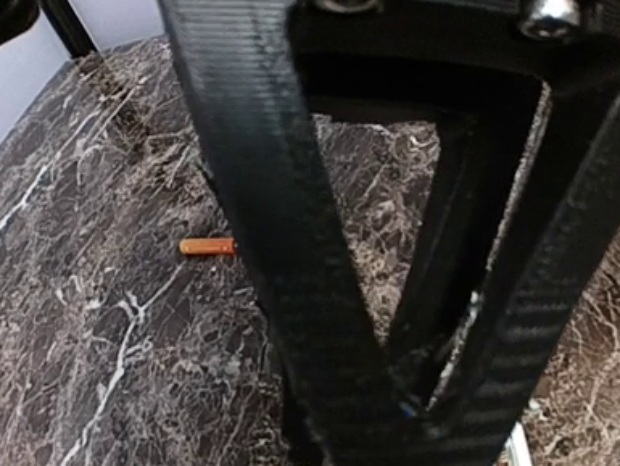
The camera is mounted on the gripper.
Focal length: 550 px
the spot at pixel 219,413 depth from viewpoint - 29.1 centimeters
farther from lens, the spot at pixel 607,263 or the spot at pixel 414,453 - The spot at pixel 607,263
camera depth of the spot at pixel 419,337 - 8.5 centimeters
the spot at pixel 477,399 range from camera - 6.1 centimeters
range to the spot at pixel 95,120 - 56.9 centimeters
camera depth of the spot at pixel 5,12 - 7.1 centimeters
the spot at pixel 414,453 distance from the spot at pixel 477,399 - 1.0 centimeters
